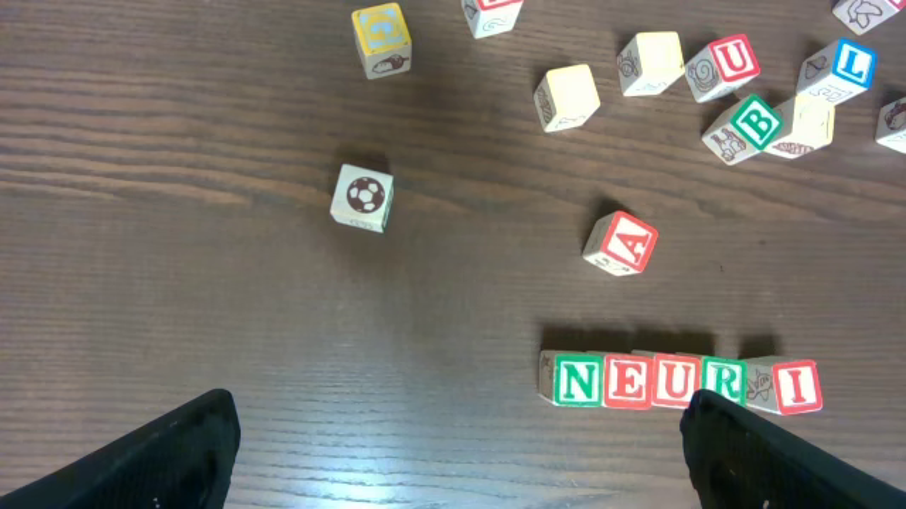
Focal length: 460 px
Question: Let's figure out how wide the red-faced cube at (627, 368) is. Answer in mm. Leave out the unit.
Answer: 26

